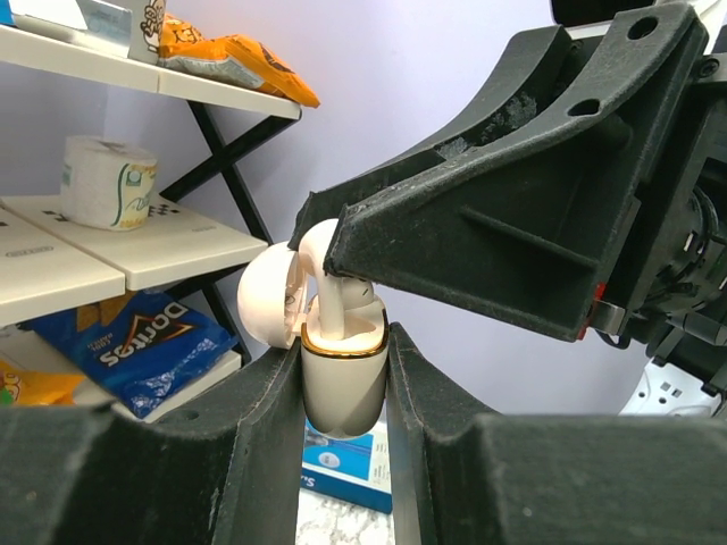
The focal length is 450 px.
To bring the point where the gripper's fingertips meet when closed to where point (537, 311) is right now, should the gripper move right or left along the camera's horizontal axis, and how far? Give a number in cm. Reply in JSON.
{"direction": "right", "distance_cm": 5.9}

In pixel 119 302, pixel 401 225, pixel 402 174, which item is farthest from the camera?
pixel 119 302

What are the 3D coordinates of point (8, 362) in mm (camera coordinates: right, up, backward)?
(-464, -110, -570)

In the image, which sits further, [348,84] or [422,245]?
[348,84]

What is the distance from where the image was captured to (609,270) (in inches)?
5.31

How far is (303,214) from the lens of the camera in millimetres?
123

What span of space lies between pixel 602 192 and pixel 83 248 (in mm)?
521

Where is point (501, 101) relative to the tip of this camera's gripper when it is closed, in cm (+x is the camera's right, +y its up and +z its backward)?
(5.2, 7.9, -0.1)

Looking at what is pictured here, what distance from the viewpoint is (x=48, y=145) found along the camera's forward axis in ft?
2.070

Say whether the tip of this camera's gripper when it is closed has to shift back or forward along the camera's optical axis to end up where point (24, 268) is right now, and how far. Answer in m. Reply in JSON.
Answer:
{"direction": "forward", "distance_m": 0.262}

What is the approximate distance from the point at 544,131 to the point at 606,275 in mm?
49

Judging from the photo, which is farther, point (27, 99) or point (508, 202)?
point (27, 99)

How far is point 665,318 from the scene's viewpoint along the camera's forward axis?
0.223 meters

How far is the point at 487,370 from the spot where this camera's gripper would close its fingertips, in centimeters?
64.2

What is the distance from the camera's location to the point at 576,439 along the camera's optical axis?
33 millimetres

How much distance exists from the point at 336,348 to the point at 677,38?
0.126 m

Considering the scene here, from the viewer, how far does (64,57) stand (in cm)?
31.8

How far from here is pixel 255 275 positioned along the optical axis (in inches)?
4.36

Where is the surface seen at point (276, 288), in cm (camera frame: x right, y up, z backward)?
(-2.2, -0.3, -10.6)

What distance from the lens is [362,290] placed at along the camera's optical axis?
11.6 cm

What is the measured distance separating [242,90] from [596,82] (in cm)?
44.2

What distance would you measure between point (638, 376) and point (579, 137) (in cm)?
71.0

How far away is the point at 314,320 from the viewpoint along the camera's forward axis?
0.379ft

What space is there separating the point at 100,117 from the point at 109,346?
36.8 cm

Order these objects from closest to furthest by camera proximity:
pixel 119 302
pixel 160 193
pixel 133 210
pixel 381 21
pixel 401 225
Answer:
pixel 401 225 < pixel 133 210 < pixel 381 21 < pixel 119 302 < pixel 160 193

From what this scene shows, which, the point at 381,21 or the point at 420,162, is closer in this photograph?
the point at 420,162

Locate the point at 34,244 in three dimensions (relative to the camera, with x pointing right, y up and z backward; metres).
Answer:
(-0.347, 0.035, -0.459)
